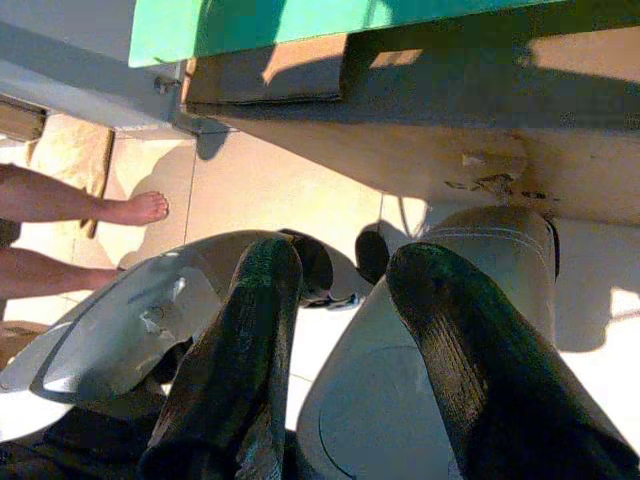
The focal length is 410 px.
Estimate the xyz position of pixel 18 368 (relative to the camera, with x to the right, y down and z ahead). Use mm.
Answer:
(-170, 76, 230)

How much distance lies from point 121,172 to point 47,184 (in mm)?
222

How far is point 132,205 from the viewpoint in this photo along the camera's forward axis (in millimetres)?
1021

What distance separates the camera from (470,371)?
0.065m

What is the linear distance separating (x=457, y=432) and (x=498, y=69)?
0.229m

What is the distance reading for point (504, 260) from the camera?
7.39 inches

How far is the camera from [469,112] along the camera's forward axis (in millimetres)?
245

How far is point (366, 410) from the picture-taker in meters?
0.125

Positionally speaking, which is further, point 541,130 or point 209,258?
point 209,258

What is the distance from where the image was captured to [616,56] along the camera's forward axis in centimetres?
20.8

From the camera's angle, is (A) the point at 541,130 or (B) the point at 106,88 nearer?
(A) the point at 541,130

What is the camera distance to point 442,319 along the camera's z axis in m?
0.075

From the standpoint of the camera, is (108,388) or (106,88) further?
(106,88)

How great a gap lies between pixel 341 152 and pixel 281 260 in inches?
12.63

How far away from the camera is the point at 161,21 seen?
0.336 meters

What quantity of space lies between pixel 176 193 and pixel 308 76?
0.801m

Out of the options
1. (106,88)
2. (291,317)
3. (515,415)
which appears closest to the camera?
(515,415)

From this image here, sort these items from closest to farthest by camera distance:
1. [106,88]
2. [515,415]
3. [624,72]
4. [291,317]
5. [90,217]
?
[515,415], [291,317], [624,72], [106,88], [90,217]

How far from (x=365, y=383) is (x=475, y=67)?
0.204m

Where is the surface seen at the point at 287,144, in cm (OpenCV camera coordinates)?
(-3.0, -9.0, 40.2)

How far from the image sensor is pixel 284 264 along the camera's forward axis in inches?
3.64

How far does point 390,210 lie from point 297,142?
361 mm

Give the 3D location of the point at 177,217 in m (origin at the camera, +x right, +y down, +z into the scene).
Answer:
(-0.346, -0.044, 0.999)
